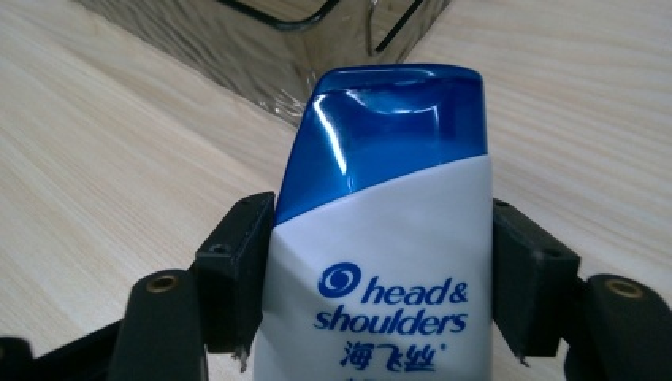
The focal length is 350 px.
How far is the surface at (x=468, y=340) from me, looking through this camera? Around 78 mm
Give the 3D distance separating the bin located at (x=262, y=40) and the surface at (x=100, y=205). Around 133 mm
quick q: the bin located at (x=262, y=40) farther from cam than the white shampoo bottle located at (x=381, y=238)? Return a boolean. True
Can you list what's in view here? A Head & Shoulders bottle, a black gripper holding it, and part of a see-through container on a pale wood-grain surface.
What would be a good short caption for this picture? Robot gripper holding a shampoo bottle
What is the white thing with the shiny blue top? A shampoo bottle
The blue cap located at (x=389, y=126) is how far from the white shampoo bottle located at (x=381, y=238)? Around 25 mm
